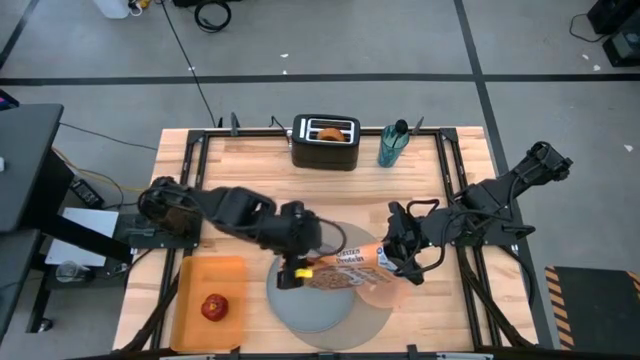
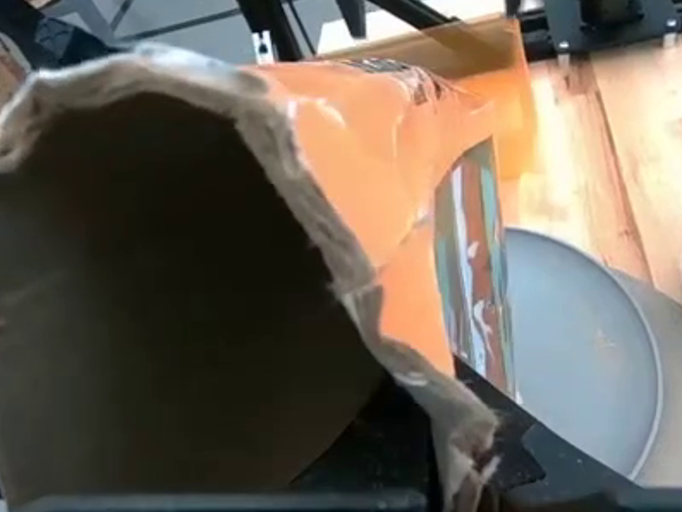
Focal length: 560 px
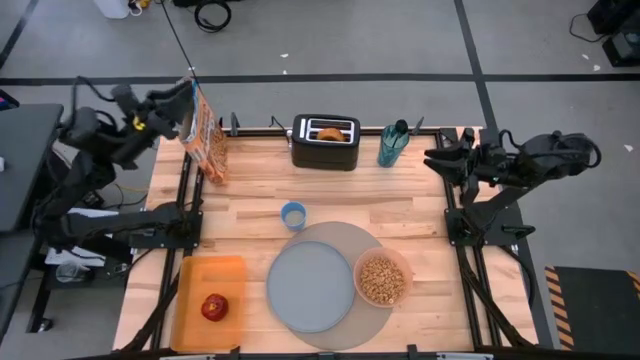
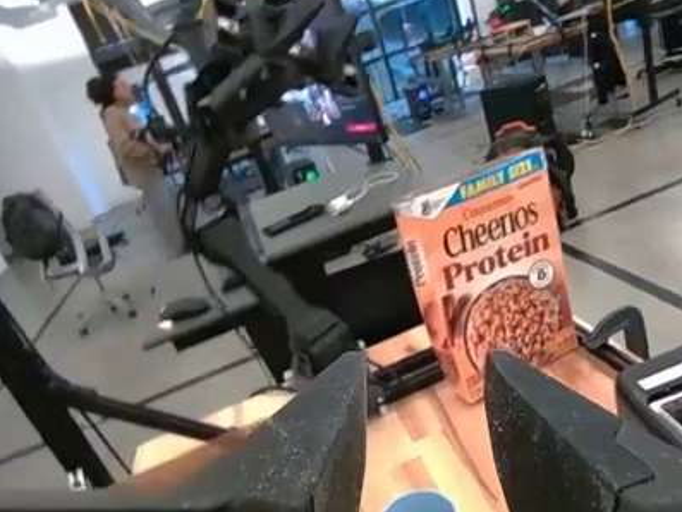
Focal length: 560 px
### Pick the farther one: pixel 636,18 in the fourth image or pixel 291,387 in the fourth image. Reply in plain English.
Comparing pixel 636,18 in the fourth image with pixel 291,387 in the fourth image, the object at greater depth is pixel 636,18 in the fourth image.

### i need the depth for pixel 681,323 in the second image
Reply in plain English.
Measured from the camera, pixel 681,323 in the second image is 39.2 centimeters away.

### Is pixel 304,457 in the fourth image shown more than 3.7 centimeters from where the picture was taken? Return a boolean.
true

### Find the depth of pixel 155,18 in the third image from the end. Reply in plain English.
The camera depth at pixel 155,18 in the third image from the end is 296.4 centimeters.

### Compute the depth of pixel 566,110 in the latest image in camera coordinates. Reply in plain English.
The camera is separated from pixel 566,110 in the latest image by 493.4 centimeters.

